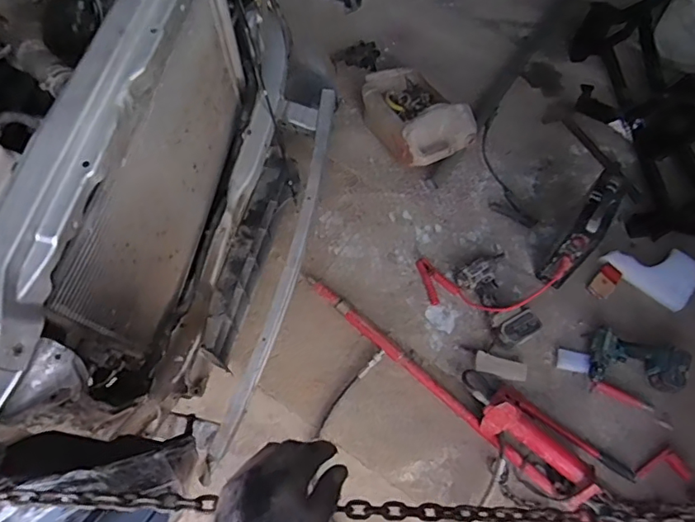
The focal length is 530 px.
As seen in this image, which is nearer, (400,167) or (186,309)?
(186,309)

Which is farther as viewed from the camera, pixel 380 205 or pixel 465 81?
pixel 465 81

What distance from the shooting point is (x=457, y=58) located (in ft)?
6.160

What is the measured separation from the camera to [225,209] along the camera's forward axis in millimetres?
1072

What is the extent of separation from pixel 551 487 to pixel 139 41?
4.173 ft

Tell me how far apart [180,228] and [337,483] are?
0.609m

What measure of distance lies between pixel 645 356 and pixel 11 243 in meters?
1.407

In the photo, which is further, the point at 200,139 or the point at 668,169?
the point at 668,169

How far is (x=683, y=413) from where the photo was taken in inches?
53.50

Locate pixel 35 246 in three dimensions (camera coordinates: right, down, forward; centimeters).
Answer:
(-35.0, -1.6, 59.6)

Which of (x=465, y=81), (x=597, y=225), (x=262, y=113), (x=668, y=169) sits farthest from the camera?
(x=465, y=81)

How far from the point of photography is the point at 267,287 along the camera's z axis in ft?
5.017

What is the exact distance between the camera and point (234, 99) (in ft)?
3.665

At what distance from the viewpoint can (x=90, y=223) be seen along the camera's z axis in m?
0.687

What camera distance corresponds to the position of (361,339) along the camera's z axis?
1441mm

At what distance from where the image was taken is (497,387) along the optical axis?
1.375 metres

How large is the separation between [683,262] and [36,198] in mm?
1584

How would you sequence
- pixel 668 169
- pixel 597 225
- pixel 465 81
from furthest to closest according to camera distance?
pixel 465 81 > pixel 668 169 > pixel 597 225

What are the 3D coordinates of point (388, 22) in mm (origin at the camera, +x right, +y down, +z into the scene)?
(154, -898, 2005)

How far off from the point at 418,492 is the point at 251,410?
0.464 metres

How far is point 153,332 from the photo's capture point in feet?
3.152

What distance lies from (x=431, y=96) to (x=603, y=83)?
2.069ft

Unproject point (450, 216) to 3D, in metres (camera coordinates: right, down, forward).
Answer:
(0.312, -0.134, 1.614)
